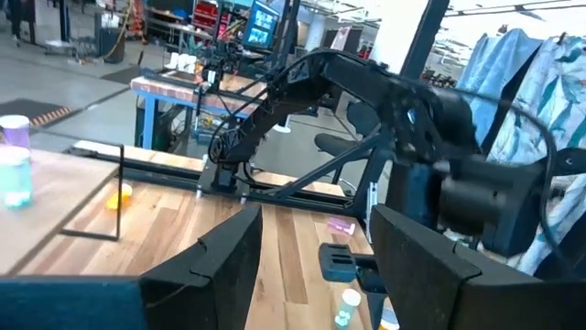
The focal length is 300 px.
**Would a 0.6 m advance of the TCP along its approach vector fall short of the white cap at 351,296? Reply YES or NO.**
NO.

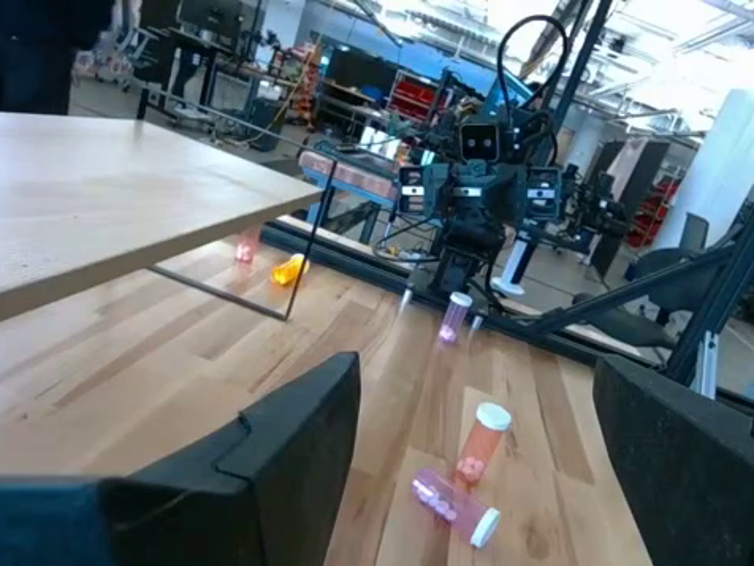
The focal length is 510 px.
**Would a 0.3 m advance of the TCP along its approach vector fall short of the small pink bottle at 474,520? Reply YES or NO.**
NO.

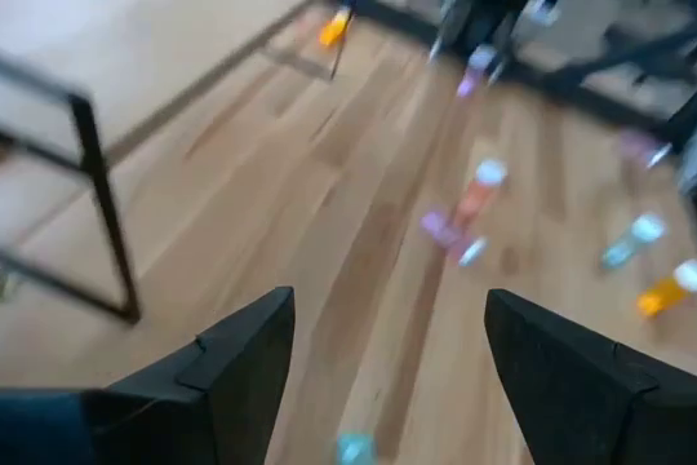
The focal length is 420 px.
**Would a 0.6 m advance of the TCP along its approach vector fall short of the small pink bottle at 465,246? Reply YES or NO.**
NO.

